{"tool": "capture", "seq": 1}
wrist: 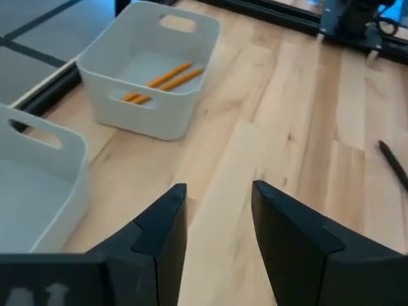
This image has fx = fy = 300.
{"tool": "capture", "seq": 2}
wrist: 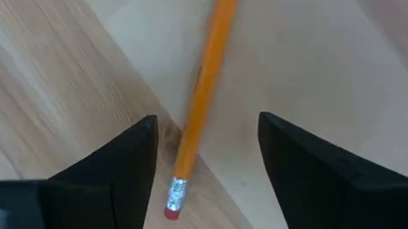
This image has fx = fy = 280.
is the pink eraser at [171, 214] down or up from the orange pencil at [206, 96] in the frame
down

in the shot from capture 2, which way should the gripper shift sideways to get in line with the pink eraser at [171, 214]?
left

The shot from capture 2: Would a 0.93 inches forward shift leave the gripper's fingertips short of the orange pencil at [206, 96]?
no

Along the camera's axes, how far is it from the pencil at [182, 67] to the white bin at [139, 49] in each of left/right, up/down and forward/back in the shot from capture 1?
2.7 inches to the left / 1.3 inches up / 0.5 inches forward

